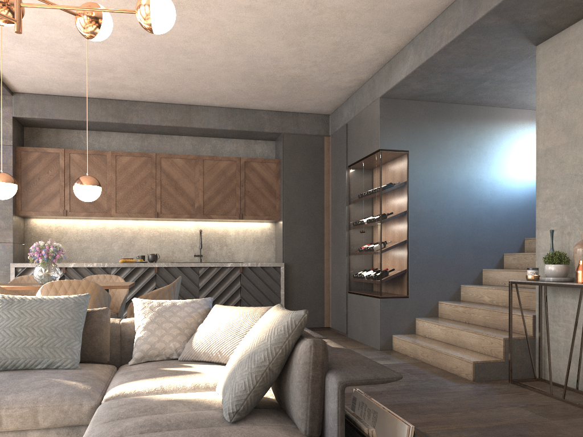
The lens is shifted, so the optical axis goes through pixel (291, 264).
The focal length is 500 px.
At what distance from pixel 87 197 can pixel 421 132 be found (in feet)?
11.6

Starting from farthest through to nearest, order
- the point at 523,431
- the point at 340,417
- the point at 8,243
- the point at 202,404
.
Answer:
the point at 8,243
the point at 523,431
the point at 202,404
the point at 340,417

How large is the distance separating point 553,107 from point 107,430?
13.0 feet

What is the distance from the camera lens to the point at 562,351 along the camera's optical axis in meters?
3.90

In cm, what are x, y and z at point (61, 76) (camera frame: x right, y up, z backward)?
(-259, 212, -565)

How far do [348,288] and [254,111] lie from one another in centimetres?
273

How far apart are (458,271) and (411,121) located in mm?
1754

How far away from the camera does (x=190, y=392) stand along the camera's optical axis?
96.4 inches

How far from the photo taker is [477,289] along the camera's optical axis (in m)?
5.41

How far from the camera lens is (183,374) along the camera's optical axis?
8.59 ft

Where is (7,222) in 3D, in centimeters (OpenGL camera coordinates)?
(-348, 51, -616)

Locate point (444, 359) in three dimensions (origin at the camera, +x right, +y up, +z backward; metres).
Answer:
(1.36, -0.84, -4.48)

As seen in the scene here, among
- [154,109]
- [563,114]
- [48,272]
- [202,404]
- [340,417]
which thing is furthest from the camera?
[154,109]

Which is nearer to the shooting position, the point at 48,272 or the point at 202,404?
the point at 202,404

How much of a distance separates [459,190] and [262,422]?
456 centimetres

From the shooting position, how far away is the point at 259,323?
7.02ft

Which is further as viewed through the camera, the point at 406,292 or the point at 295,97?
the point at 295,97

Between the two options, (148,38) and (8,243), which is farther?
(8,243)

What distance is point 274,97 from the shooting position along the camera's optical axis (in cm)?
636

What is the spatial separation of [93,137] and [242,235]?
95.4 inches

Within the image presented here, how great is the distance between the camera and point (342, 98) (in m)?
6.41

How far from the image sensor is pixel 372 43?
15.8ft

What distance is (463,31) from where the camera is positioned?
12.8 feet
